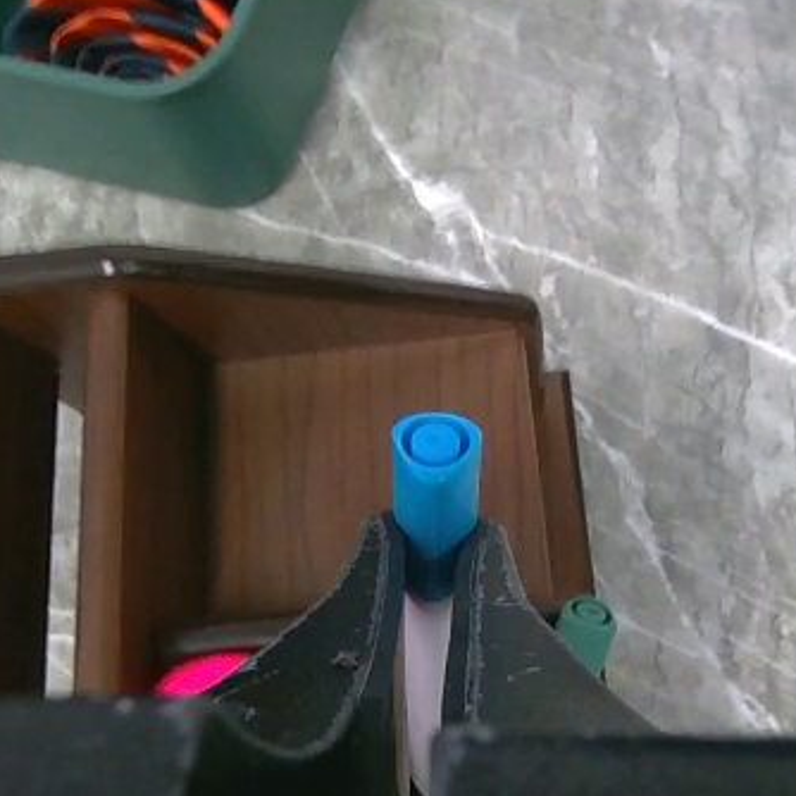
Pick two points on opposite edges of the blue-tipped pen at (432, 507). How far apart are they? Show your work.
Actual span ~ 1.2 cm
Edge pixels: (394, 507), (477, 507)
Span in the image = 477 - 394 = 83 px
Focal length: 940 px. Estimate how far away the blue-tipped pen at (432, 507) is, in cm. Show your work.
Depth = focal length * actual span / span in the image = 940 * 1.2 / 83 = 13.6 cm
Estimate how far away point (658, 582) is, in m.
0.30
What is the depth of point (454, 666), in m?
0.09
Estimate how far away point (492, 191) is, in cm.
34.3
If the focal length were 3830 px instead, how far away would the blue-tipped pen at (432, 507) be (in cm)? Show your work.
Depth = focal length * actual span / span in the image = 3830 * 1.2 / 83 = 55.4 cm
